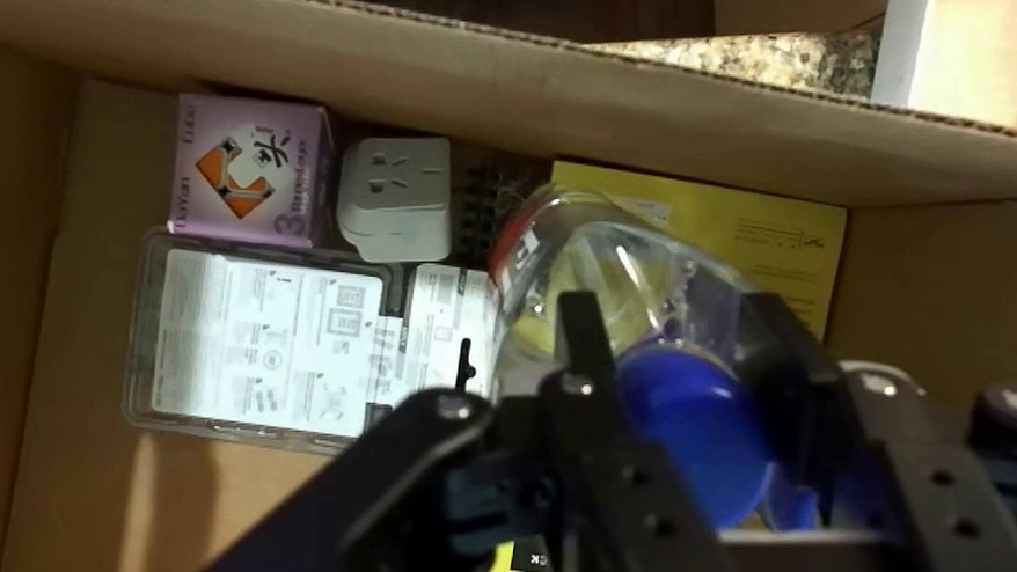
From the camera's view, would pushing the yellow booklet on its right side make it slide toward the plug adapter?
yes
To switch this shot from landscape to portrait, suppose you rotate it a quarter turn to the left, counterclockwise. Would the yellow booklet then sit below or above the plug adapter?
above
